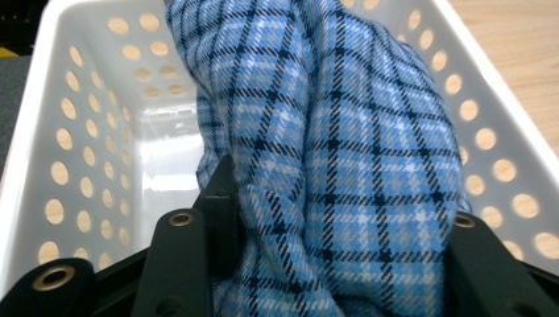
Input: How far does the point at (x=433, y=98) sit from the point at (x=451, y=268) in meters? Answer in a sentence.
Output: The actual distance between the point at (x=451, y=268) and the point at (x=433, y=98) is close to 0.040 meters.
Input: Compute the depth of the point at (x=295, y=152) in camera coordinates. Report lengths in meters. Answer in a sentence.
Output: The camera's distance to the point at (x=295, y=152) comes out to 0.061 meters.
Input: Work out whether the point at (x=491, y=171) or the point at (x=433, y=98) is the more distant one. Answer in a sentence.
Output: Comparing the point at (x=491, y=171) with the point at (x=433, y=98), the object at greater depth is the point at (x=491, y=171).
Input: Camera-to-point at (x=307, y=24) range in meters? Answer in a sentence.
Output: Along the camera's viewing axis, the point at (x=307, y=24) is 0.069 meters out.
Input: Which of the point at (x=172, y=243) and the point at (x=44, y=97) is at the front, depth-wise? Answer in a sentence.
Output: Of the point at (x=172, y=243) and the point at (x=44, y=97), the camera is closer to the point at (x=172, y=243).
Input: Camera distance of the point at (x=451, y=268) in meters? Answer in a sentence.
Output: The camera's distance to the point at (x=451, y=268) comes out to 0.061 meters.
